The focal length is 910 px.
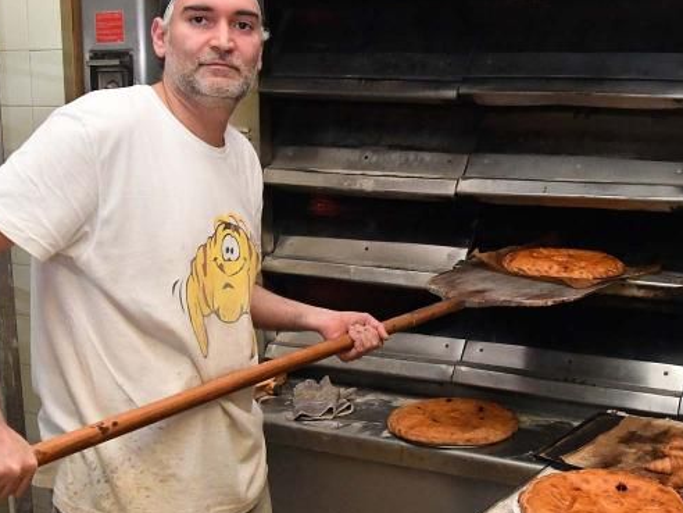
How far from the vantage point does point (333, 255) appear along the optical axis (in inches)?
117

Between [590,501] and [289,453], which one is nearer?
[590,501]

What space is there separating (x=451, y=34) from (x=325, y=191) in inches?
24.5

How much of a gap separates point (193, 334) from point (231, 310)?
4.6 inches

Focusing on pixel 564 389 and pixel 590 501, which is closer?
pixel 590 501

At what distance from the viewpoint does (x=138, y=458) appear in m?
1.87

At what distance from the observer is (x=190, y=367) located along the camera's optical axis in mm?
1906

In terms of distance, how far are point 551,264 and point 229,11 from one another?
1060 mm

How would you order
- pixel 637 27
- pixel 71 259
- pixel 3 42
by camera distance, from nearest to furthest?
pixel 71 259, pixel 637 27, pixel 3 42

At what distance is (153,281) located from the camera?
1848 millimetres

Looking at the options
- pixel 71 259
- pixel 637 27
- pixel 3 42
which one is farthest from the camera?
pixel 3 42

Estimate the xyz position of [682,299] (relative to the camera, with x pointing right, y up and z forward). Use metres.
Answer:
(0.94, -0.12, 2.42)

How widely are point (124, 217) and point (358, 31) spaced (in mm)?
1411

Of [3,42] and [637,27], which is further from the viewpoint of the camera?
[3,42]

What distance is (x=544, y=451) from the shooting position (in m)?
2.20

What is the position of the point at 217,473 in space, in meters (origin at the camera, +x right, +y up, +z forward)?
(-0.26, -0.45, 1.93)

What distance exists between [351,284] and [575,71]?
1014mm

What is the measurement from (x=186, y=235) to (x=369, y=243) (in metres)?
1.13

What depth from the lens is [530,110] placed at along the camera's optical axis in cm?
276

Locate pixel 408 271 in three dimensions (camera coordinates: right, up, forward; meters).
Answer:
(0.21, -0.05, 2.76)

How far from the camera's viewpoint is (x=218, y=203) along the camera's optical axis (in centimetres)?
198

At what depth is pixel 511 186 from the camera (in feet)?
8.38

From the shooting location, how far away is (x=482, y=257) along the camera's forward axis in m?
2.60
